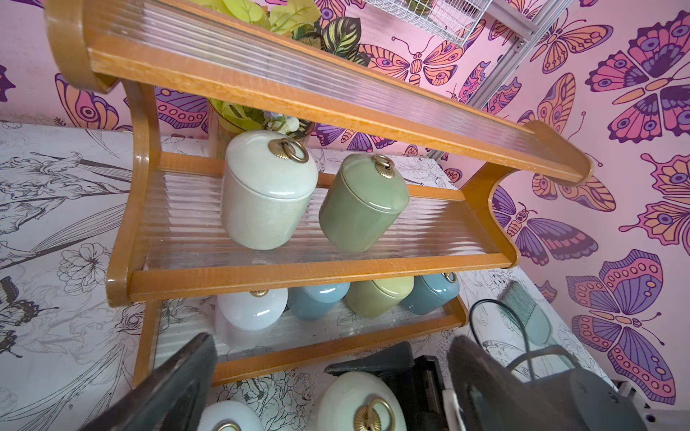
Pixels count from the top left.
gripper has to go right for the white canister at x=252, y=311?
A: No
B: Yes
A
How far away along the pointing direction is the white canister at x=252, y=311 from the gripper fingertips?
A: 4 in
B: 15 in
C: 8 in
A
